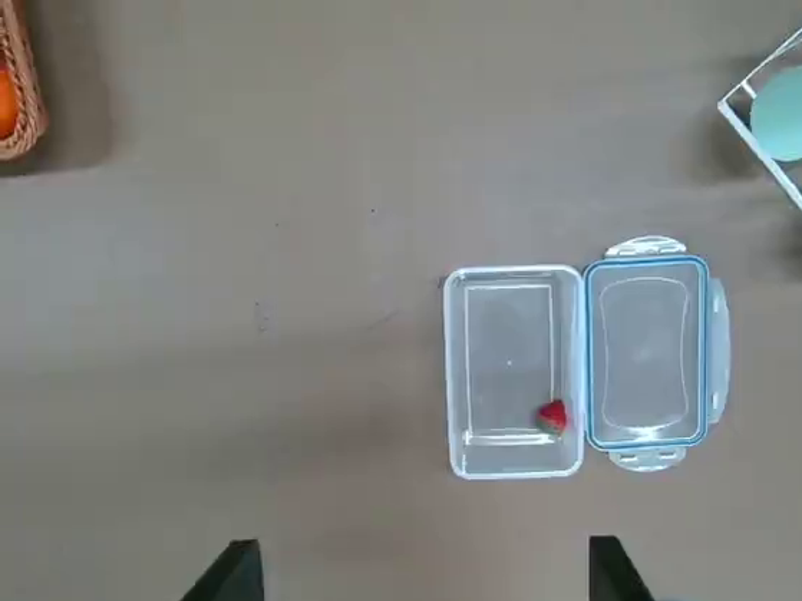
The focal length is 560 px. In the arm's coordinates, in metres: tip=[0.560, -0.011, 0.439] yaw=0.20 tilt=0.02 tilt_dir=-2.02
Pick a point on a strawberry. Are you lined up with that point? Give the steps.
Strawberry: at (553, 416)
Going straight down, the gripper lands at: (459, 343)
Error right in the image ≈ 0.098 m
Error up in the image ≈ -0.076 m
Image right, in the arm's axes = (cos(yaw), sin(yaw)) = (cos(0.20), sin(0.20)) = (0.980, 0.199)
Image up, in the arm's axes = (-sin(yaw), cos(yaw)) = (-0.199, 0.980)
Move = error right * image right + error up * image up = 0.098 * (0.980, 0.199) + (-0.076) * (-0.199, 0.980) = (0.111, -0.055) m
Target = tip + move = (0.560, -0.011) + (0.111, -0.055) = (0.671, -0.066) m
Distance to move = sqrt(0.111^2 + (-0.055)^2) = 0.124 m
Lined up (within 0.02 m)? 0.124 >= 0.02, so no
